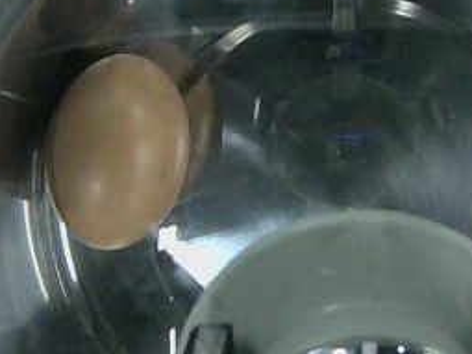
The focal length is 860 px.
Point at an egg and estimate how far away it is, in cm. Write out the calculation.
Location: (117, 151)
Endpoints: (118, 54), (118, 247)
Span in pixels = 247 − 54 = 193 px
Real span ≈ 5.6 cm
Depth = focal length × real span ÷ span in pixels = 860 × 5.6 ÷ 193 = 25.0 cm
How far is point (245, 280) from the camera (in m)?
0.149
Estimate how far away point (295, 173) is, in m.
0.281
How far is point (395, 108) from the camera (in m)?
0.278
